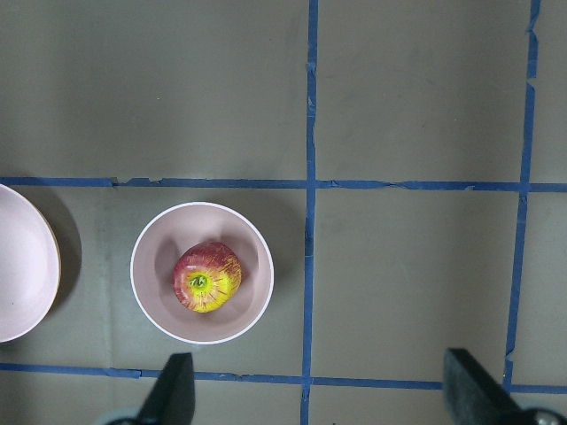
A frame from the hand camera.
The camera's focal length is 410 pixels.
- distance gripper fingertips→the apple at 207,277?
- 27.0 cm
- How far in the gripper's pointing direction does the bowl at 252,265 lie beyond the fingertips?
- 32.2 cm
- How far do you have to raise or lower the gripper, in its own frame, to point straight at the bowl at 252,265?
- 3.4 cm down
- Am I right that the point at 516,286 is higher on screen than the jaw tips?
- yes
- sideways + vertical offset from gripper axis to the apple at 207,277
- 9.1 cm to the left, 3.1 cm down
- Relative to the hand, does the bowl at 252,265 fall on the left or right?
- left
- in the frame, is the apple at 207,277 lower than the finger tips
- no
